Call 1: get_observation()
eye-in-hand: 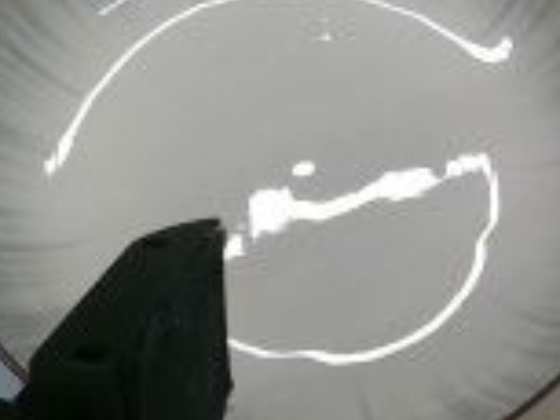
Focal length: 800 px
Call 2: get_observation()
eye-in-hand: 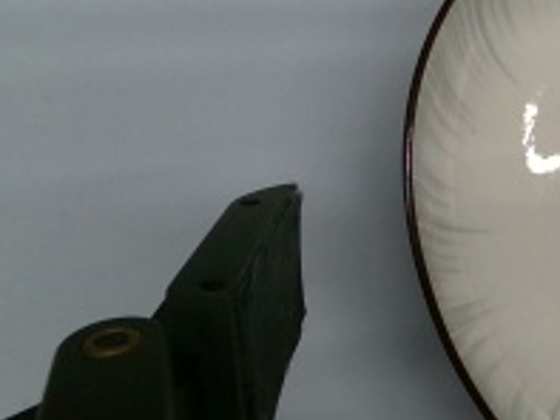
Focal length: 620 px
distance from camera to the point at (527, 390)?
13.7 cm

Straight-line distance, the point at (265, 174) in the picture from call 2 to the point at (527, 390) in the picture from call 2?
8.5 cm

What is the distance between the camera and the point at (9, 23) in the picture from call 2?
17.3 cm

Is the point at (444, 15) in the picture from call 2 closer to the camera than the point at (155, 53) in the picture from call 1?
yep

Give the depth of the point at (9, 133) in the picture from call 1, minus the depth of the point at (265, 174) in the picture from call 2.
6.0 cm

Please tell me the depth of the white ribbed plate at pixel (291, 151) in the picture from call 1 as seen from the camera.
23.2 cm

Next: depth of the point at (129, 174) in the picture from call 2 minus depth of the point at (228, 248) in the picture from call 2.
7.6 cm

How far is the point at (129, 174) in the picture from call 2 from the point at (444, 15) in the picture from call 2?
8.5 cm

